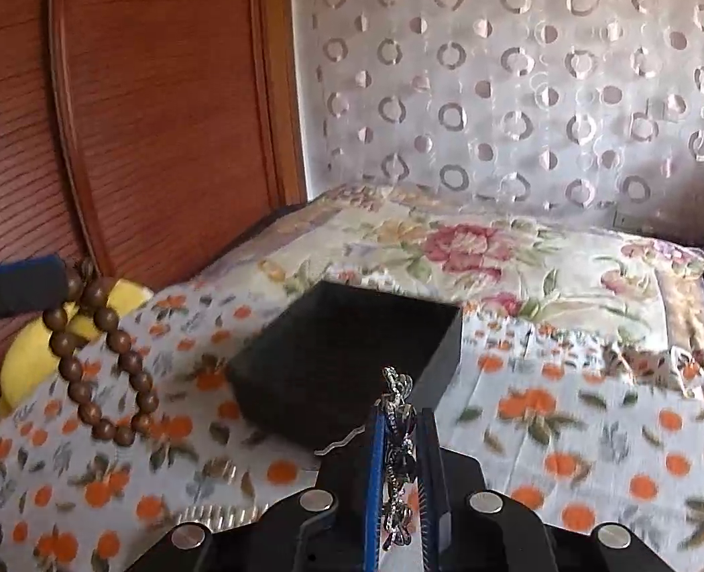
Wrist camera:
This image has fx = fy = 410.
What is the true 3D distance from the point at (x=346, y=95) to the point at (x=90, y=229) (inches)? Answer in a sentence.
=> In the real scene, the point at (x=346, y=95) and the point at (x=90, y=229) are separated by 66in, point to point.
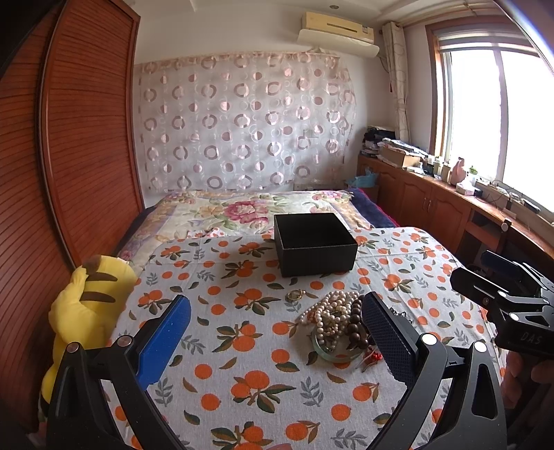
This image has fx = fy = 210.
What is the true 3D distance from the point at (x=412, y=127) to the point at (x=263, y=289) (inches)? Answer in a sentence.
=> In the real scene, the point at (x=412, y=127) and the point at (x=263, y=289) are separated by 92in, point to point.
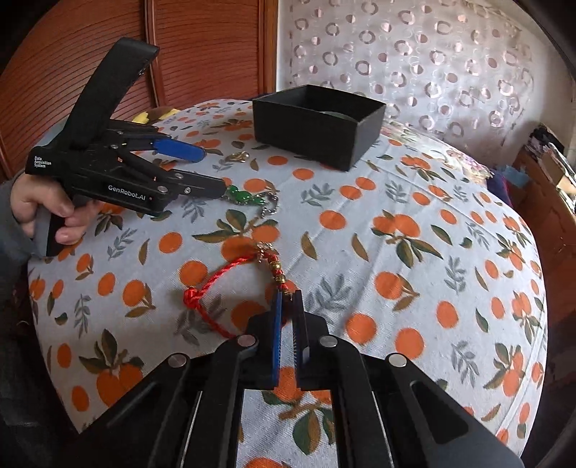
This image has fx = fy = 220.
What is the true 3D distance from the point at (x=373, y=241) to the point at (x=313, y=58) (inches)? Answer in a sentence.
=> In the real scene, the point at (x=373, y=241) and the point at (x=313, y=58) are separated by 89in, point to point.
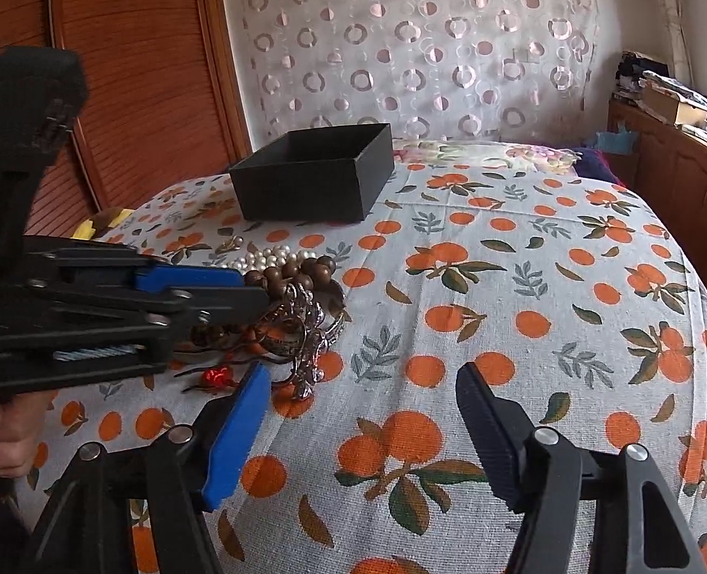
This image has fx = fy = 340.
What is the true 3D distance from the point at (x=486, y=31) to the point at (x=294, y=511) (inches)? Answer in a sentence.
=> In the real scene, the point at (x=486, y=31) and the point at (x=294, y=511) are separated by 87in, point to point.
